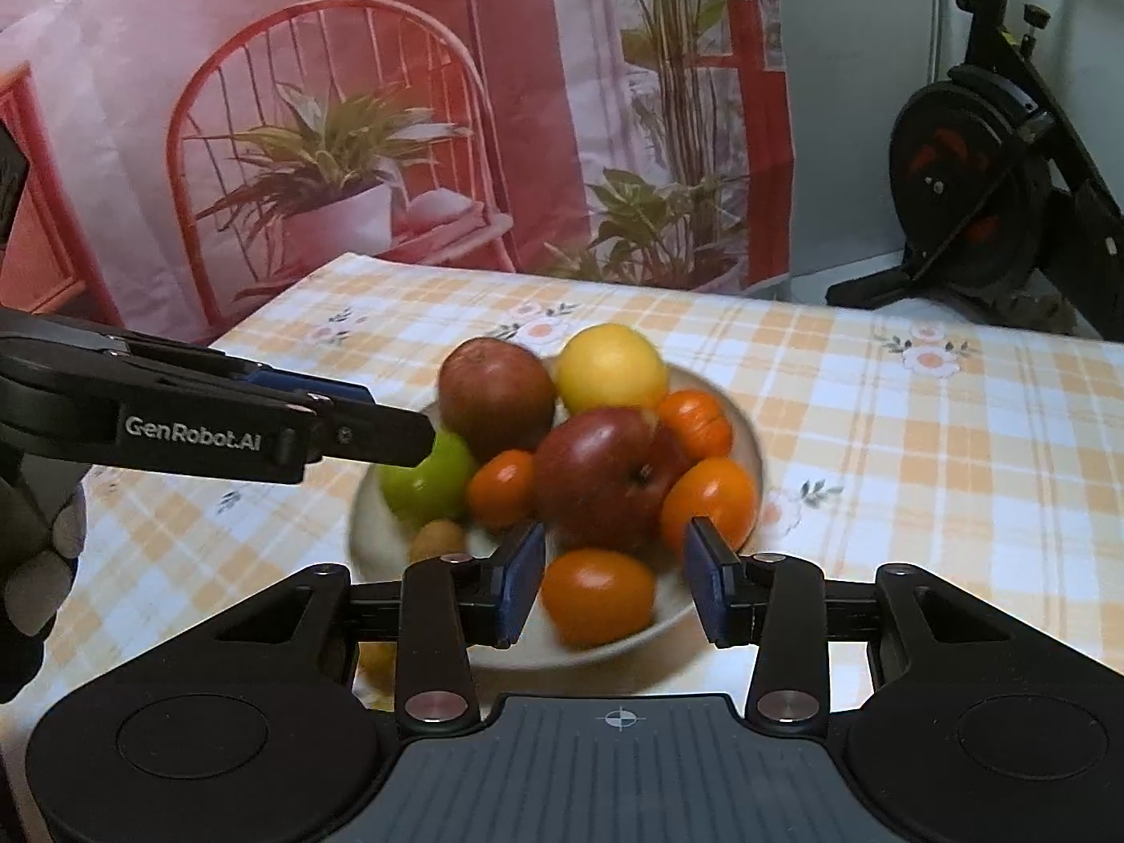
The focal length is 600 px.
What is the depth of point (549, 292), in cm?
48.1
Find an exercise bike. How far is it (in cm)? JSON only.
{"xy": [976, 139], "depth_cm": 94.8}
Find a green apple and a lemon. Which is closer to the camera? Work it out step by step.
Green apple: pixel (420, 494), depth ≈ 25.5 cm
Lemon: pixel (607, 364), depth ≈ 28.7 cm
Compare the depths: 25.5 < 28.7
Closer to the camera: green apple
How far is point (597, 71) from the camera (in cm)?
72.3
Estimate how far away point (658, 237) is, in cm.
89.1
